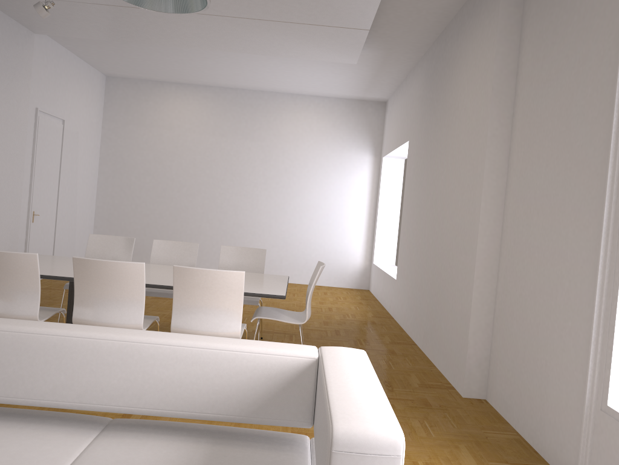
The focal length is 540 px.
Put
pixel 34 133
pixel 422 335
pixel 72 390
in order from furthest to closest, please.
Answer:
pixel 34 133 → pixel 422 335 → pixel 72 390

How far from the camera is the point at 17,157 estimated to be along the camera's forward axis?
6.76 metres

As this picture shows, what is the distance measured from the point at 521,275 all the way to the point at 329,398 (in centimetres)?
272

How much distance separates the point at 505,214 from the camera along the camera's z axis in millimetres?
4183

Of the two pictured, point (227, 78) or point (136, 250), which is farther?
point (136, 250)

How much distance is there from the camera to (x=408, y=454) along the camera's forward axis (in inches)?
123

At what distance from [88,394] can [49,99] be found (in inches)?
278

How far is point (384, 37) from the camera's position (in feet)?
20.9

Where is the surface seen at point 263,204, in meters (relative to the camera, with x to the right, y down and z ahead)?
(-0.85, -0.31, 9.94)

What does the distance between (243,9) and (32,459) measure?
473cm

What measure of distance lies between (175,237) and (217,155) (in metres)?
1.70

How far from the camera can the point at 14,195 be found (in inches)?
266

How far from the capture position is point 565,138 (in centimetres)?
331

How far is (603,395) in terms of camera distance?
269 centimetres

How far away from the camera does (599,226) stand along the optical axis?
286 centimetres

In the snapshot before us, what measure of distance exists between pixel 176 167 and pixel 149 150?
60 centimetres

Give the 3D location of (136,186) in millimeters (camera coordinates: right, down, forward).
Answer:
(-3198, -647, 9898)

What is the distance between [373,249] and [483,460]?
22.2 feet

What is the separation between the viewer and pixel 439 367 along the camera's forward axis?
4.96 m

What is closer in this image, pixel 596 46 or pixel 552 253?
pixel 596 46

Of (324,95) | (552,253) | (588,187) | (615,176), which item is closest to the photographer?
(615,176)

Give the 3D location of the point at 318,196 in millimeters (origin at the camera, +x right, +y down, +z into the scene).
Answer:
(174, -460, 9957)
